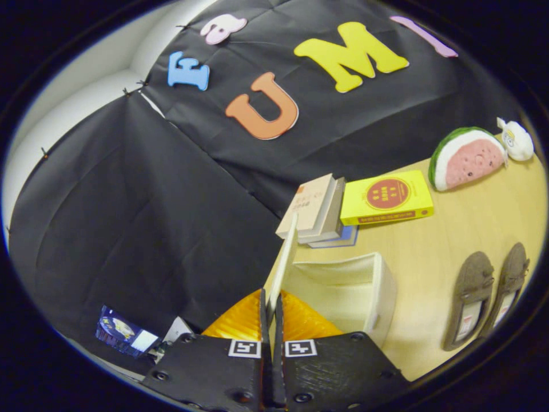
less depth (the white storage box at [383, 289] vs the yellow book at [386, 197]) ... white storage box
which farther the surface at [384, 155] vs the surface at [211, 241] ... surface at [211, 241]
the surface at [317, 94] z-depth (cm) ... 60
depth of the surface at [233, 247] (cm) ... 102
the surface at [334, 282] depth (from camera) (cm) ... 38
